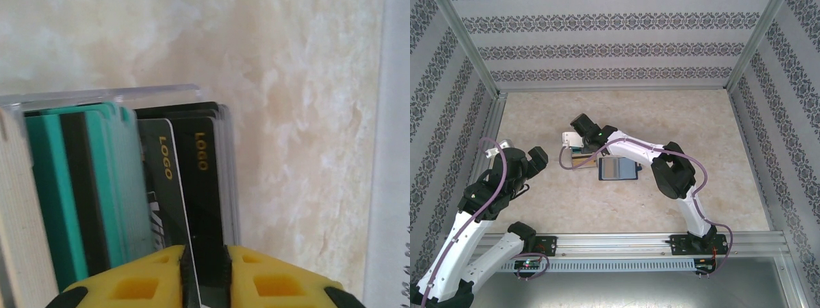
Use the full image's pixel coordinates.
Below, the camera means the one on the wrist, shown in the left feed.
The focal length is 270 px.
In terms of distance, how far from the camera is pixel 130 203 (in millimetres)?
99

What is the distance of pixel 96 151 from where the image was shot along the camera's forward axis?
95 mm

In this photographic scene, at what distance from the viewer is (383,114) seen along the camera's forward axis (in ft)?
1.231

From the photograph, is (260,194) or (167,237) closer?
(167,237)

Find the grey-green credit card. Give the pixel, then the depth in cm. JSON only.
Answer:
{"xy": [161, 189], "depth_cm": 10.2}

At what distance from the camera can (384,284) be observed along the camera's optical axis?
40.3cm

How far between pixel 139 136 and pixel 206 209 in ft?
0.129

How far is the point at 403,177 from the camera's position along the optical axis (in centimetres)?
37.2

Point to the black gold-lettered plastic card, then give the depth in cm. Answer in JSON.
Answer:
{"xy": [205, 194], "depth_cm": 10.8}

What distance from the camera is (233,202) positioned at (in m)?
0.109

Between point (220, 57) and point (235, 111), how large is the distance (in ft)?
0.134

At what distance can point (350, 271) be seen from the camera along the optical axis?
1.178ft

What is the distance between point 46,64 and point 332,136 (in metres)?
0.278

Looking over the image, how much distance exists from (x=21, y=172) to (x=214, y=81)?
0.142 meters

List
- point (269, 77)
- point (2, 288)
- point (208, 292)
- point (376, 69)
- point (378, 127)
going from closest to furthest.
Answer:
point (2, 288), point (208, 292), point (269, 77), point (376, 69), point (378, 127)

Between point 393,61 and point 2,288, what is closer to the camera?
point 2,288

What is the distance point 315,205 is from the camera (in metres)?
0.293

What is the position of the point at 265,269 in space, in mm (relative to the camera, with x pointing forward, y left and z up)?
(72, -16, -31)

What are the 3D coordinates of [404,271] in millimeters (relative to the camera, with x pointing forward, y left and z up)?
(382, -288, -170)
